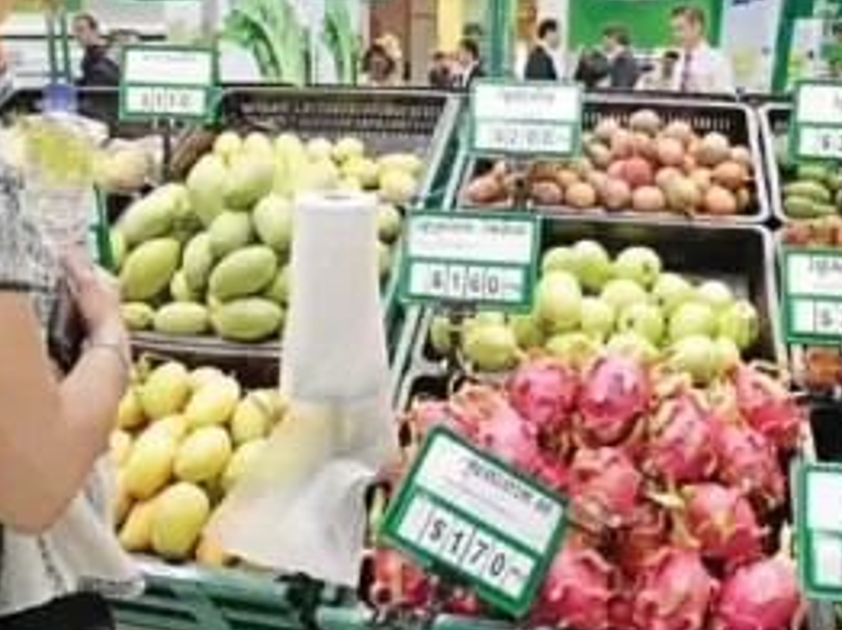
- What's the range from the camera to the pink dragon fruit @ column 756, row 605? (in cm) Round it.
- 108 centimeters
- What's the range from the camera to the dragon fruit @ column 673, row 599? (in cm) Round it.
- 108 centimeters
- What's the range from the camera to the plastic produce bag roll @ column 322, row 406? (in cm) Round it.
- 116 centimeters
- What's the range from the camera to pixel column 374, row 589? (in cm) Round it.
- 111 centimeters
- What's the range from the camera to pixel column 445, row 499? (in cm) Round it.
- 103 centimeters
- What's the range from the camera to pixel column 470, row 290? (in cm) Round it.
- 134 centimeters
